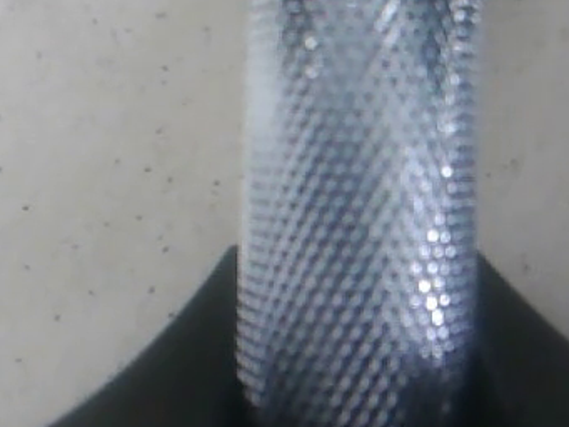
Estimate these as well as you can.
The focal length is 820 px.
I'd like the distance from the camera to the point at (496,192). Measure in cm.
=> That's 13.0 cm.
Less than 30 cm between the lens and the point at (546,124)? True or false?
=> True.
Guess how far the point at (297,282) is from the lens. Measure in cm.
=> It's 9.0 cm away.
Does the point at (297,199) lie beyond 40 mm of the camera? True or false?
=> True.
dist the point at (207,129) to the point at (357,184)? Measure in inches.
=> Estimated: 2.7 in.
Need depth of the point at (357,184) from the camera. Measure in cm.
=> It's about 8.8 cm away.
